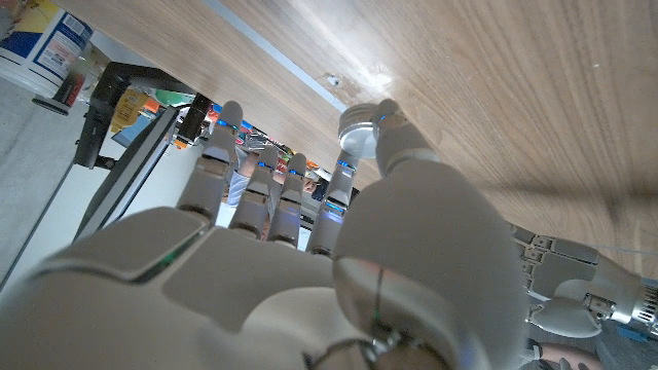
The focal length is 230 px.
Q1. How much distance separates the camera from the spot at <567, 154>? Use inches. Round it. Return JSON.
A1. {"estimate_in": 10}

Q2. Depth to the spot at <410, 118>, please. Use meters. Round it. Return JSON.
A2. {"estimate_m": 0.30}

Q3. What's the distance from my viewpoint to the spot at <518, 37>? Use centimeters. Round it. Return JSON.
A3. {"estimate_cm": 17}

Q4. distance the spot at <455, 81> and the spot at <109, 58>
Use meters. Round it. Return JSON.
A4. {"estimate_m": 0.97}

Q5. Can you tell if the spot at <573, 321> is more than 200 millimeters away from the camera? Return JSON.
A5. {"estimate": true}

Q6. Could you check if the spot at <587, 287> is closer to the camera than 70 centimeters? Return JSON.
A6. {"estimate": true}

